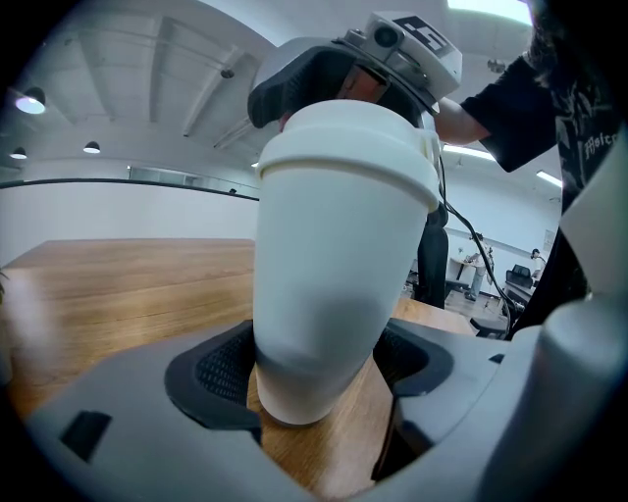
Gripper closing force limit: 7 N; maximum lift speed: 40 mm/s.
Checking: how far is the white travel cup at (x=334, y=276) from my camera right now? -> Roughly 6 cm from the viewpoint.
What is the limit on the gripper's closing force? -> The gripper's closing force is limited to 7 N.
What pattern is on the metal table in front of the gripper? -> The table is wooden, not metal.
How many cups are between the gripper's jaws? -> One.
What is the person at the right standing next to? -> The table.
